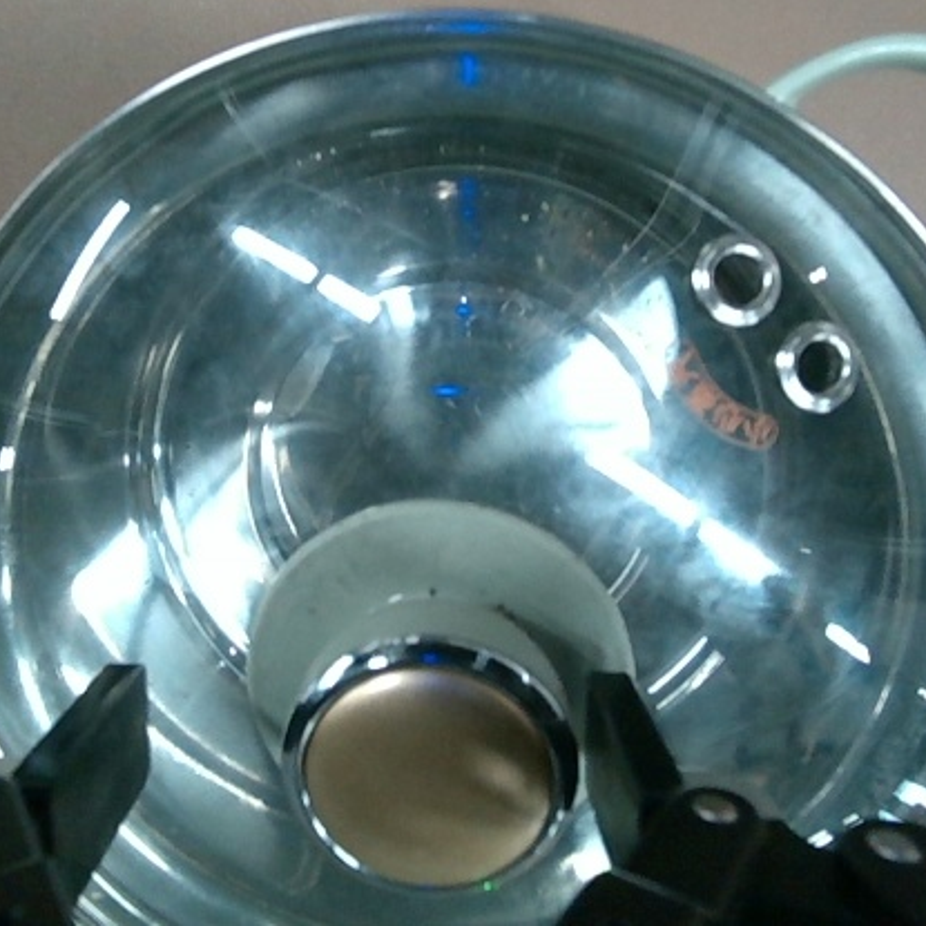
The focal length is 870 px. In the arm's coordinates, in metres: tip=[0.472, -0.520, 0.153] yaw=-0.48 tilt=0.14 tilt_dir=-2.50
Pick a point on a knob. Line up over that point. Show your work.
Knob: at (438, 759)
Going straight down, the gripper lands at: (367, 727)
Offset right in the picture ≈ 0.015 m
Offset up in the picture ≈ 0.018 m (measured in the arm's xy plane; from this camera angle, the point appears below the landing spot)
Picture right, in the arm's axes = (cos(yaw), sin(yaw)) = (cos(-0.48), sin(-0.48)) = (0.887, -0.462)
Picture up, in the arm's axes = (-sin(yaw), cos(yaw)) = (0.462, 0.887)
Move = offset right × picture right + offset up × picture up = 0.015 × (0.887, -0.462) + 0.018 × (0.462, 0.887) = (0.022, 0.009) m
Target = tip + move = (0.472, -0.520) + (0.022, 0.009) = (0.494, -0.511) m
Distance to move = √(0.022² + 0.009²) = 0.024 m
Lined up before the move (within 0.02 m)? 0.024 ≥ 0.02, so no
